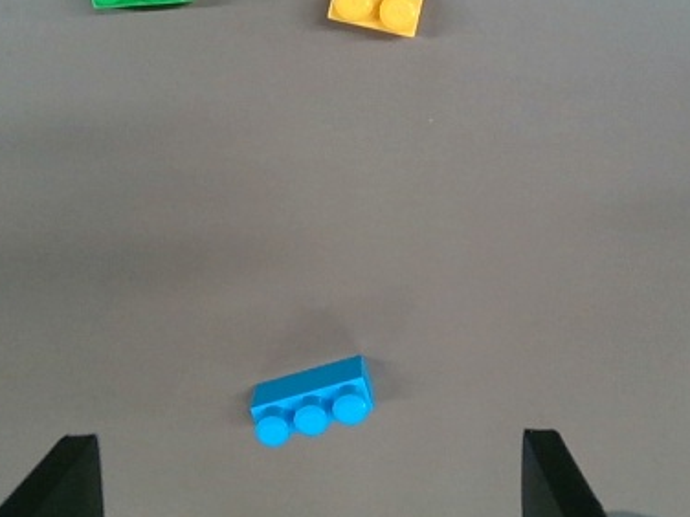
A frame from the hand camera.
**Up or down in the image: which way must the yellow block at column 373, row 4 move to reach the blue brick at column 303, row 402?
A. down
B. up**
A

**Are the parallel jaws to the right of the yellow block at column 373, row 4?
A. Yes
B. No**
B

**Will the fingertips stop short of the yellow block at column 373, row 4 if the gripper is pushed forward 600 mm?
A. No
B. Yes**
A

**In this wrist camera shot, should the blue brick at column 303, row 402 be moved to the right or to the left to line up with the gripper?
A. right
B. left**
A

